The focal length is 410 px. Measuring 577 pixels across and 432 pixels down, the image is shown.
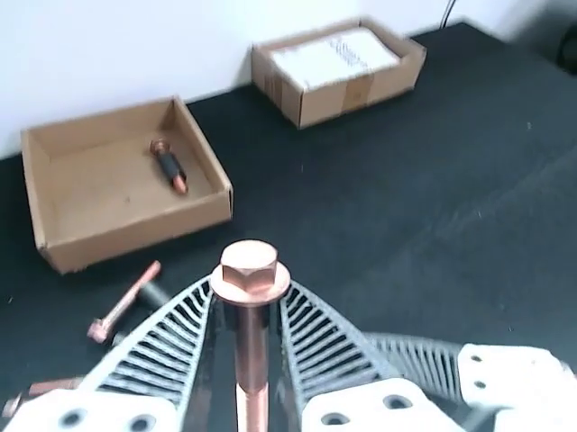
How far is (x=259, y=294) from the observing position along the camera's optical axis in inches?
4.37

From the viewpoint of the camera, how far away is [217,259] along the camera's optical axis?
36.0cm

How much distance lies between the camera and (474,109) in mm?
538

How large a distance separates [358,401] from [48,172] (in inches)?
15.67

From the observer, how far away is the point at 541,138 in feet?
1.684

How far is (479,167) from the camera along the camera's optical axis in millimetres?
466

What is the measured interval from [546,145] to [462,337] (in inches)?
12.09

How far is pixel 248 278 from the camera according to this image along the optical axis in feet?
0.357

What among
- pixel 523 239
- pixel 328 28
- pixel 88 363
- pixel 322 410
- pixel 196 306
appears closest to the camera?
pixel 322 410

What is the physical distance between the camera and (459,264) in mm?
382

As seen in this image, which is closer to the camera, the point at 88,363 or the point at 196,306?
the point at 196,306

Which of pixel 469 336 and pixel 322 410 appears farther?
pixel 469 336

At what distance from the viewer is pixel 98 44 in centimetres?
40.6

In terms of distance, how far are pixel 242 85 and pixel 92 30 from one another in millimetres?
188

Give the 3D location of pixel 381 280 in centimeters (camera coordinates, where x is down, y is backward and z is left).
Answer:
(6.2, -36.3, -9.0)

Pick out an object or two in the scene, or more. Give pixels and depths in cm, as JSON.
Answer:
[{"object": "copper bolt", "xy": [245, 271], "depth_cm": 10.8}]

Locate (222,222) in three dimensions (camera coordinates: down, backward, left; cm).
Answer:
(1.2, -38.4, 5.4)

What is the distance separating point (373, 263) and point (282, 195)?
0.111m
